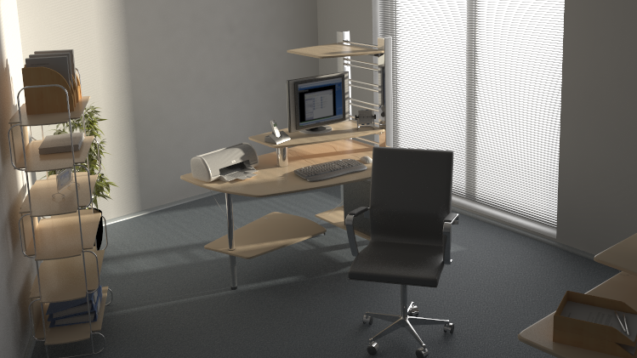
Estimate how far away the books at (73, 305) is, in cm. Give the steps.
Endpoints: (45, 314), (101, 295)
Actual size ≈ 34.7 cm
Size in the image = √((101 − 45)² + (314 − 295)²) = 59 px
Focal length ≈ 750 px
Depth = focal length × actual size ÷ size in the image = 750 × 34.7 ÷ 59 = 441.1 cm
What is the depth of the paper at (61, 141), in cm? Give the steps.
Endpoints: (40, 145), (83, 140)
Actual size ≈ 25.2 cm
Size in the image = √((83 − 40)² + (145 − 140)²) = 43 px
Depth = focal length × actual size ÷ size in the image = 750 × 25.2 ÷ 43 = 439.5 cm
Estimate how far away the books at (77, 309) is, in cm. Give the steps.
Endpoints: (46, 314), (101, 296)
Actual size ≈ 34.3 cm
Size in the image = √((101 − 46)² + (314 − 296)²) = 58 px
Depth = focal length × actual size ÷ size in the image = 750 × 34.3 ÷ 58 = 443.5 cm
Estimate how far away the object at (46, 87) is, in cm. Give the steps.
Endpoints: (24, 89), (75, 89)
Actual size ≈ 28.0 cm
Size in the image = 75 − 24 = 51 px
Depth = focal length × actual size ÷ size in the image = 750 × 28.0 ÷ 51 = 411.8 cm
